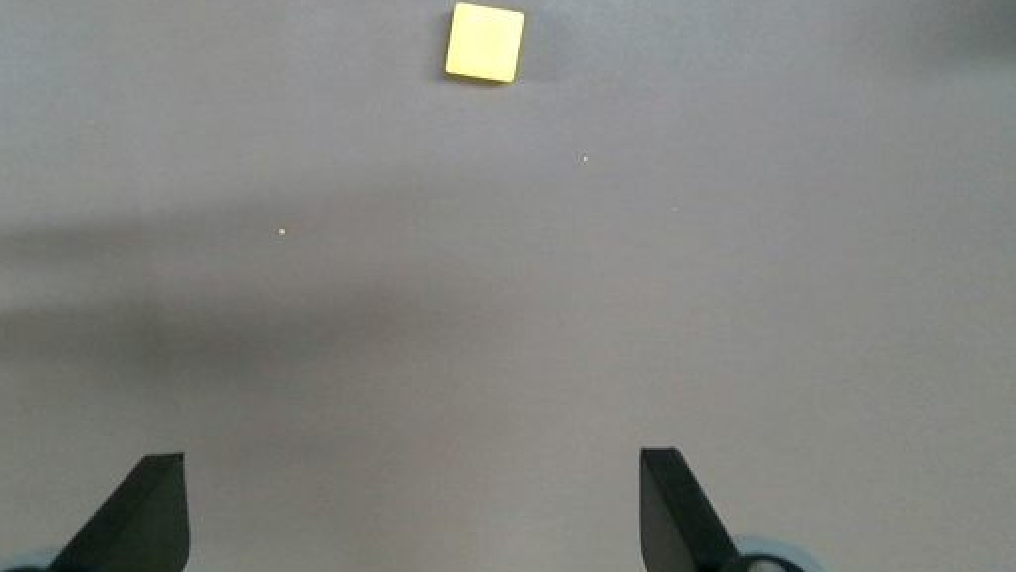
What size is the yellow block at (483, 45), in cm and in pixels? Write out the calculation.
Actual span ≈ 4.8 cm
Edges: (479, 76), (490, 7)
Apparent span = √((490 − 479)² + (76 − 7)²) = 70 px
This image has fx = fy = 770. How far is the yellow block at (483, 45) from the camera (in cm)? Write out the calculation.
Depth = focal length × actual span ÷ apparent span = 770 × 4.8 ÷ 70 = 52.8 cm
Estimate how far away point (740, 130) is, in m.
0.598
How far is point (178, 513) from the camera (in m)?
0.146
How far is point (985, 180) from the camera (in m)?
0.603
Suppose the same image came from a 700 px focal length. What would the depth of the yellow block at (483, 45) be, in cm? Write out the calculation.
Depth = focal length × actual span ÷ apparent span = 700 × 4.8 ÷ 70 = 48.0 cm
